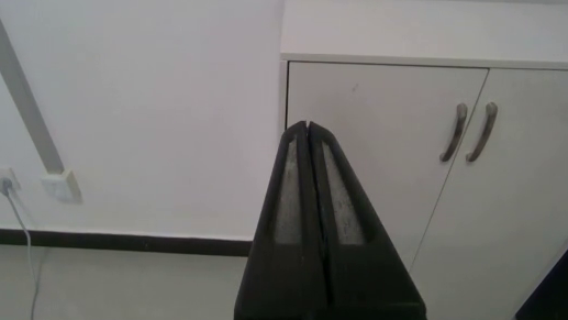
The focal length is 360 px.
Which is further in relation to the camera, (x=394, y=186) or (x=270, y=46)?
(x=270, y=46)

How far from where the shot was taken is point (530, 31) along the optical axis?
0.465 m

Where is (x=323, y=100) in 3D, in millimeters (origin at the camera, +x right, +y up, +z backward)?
(44, 68, -409)

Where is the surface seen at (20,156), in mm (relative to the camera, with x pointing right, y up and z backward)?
(-586, 8, -789)

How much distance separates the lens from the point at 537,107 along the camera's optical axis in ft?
1.372

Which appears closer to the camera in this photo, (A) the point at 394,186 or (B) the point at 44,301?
(A) the point at 394,186

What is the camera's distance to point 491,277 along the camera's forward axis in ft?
2.045

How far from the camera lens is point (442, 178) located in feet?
1.609

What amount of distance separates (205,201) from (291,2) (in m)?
0.512

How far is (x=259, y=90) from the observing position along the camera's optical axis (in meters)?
0.684

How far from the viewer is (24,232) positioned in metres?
0.936

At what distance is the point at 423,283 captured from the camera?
25.07 inches

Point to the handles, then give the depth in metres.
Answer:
(486, 133), 0.433 metres

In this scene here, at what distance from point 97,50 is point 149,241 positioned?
0.515 metres

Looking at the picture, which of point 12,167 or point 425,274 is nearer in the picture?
point 425,274

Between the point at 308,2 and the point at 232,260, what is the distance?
0.681 meters

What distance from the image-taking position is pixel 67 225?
929 mm

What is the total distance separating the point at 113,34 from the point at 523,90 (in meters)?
0.621
